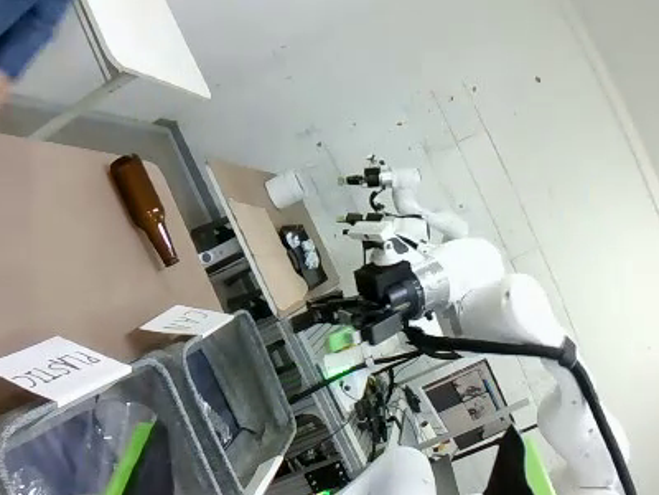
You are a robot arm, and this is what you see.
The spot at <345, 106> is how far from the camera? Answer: About 3.4 m
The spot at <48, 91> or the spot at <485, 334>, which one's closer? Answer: The spot at <485, 334>
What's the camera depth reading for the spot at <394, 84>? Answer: About 3.3 m
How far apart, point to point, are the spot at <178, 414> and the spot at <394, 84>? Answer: About 2.9 m
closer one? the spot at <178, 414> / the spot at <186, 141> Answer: The spot at <178, 414>
